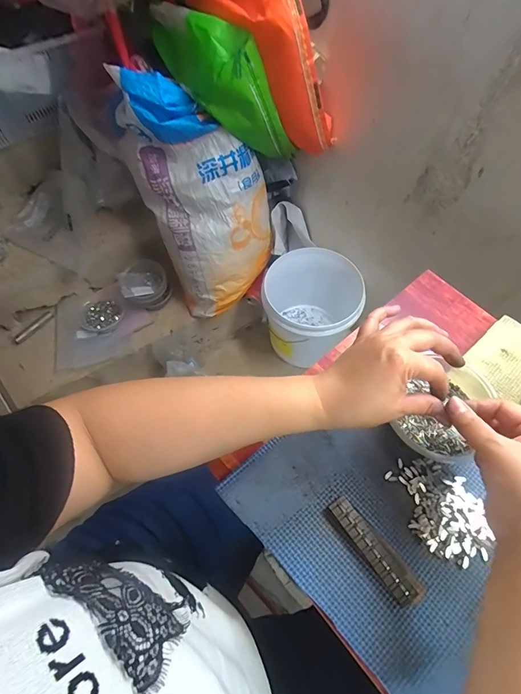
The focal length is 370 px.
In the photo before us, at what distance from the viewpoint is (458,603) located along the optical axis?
1.062ft

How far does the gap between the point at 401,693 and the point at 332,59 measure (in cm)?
102.2

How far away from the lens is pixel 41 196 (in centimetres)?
108.3

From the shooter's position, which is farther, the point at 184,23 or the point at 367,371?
the point at 184,23

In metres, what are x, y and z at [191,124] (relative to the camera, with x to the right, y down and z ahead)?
(-0.136, -0.440, 0.723)

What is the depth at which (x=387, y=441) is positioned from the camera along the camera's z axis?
1.279 feet

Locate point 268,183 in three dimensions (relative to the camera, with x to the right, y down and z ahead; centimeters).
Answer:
(2.5, -49.0, 109.3)

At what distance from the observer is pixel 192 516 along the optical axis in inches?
19.47

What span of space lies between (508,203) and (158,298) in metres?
0.83

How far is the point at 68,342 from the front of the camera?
106.5 centimetres

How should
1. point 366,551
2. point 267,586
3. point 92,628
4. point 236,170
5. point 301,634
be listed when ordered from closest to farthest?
point 92,628
point 366,551
point 301,634
point 236,170
point 267,586

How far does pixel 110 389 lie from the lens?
31.8 cm

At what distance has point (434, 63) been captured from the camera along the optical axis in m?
0.58

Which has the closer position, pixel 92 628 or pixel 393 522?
pixel 92 628

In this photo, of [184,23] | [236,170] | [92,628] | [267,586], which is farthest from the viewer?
[267,586]

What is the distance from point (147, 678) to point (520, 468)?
0.26 m

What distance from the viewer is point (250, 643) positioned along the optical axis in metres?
0.39

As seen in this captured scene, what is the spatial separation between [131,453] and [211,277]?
0.70m

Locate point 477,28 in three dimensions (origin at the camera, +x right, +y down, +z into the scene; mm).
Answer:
(300, -439, 504)

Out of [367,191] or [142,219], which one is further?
[142,219]

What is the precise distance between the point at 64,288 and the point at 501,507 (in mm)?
1142

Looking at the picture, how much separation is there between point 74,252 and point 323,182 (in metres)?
0.73

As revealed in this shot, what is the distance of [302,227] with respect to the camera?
44.74 inches
